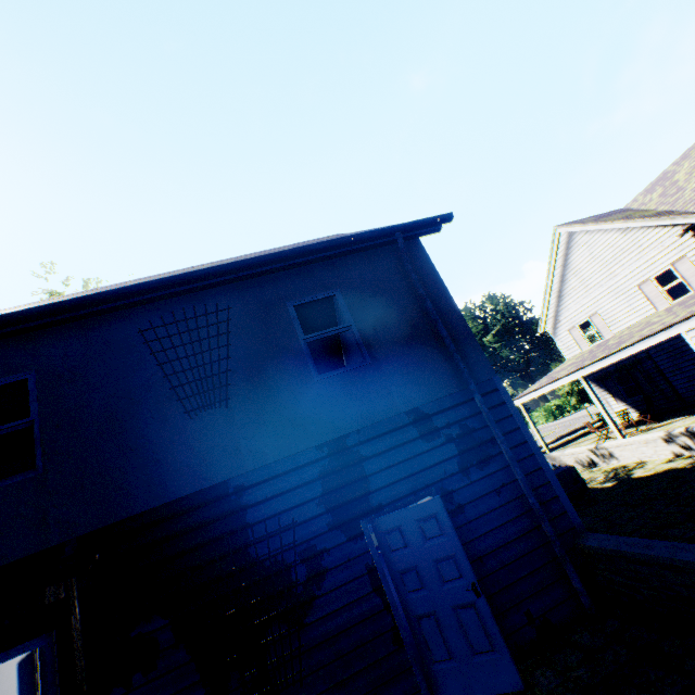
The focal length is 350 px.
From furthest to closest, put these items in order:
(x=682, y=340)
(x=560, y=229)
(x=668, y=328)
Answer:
1. (x=560, y=229)
2. (x=682, y=340)
3. (x=668, y=328)

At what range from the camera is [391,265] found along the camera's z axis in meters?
6.96

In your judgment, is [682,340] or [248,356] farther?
[682,340]

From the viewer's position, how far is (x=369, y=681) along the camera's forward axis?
4332 mm

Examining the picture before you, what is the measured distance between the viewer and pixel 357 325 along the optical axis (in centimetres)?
633

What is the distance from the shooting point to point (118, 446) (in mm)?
5047

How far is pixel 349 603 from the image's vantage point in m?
4.63

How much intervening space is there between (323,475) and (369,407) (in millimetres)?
1286

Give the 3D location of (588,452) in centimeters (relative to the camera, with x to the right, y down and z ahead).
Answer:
(1049, 457, 1516)

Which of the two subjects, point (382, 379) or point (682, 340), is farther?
point (682, 340)

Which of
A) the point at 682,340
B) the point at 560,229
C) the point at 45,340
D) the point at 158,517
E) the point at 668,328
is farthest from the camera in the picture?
the point at 560,229

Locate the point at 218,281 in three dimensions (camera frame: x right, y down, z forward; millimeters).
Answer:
(-2288, -1168, 6180)

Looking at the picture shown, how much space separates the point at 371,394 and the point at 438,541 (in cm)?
230

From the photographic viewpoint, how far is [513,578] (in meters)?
4.99

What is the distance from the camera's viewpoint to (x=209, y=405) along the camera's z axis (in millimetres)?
5418

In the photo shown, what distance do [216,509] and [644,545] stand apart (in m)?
5.52

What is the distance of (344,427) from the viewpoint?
18.2 ft

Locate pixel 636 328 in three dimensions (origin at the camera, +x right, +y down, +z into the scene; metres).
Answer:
(13.43, -0.88, 16.12)

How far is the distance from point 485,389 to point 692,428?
10049mm

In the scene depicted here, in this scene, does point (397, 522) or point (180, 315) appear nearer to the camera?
point (397, 522)

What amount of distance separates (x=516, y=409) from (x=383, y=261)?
3.70 m

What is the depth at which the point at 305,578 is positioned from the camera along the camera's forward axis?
15.4 feet

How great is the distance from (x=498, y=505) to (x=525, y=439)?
121 centimetres
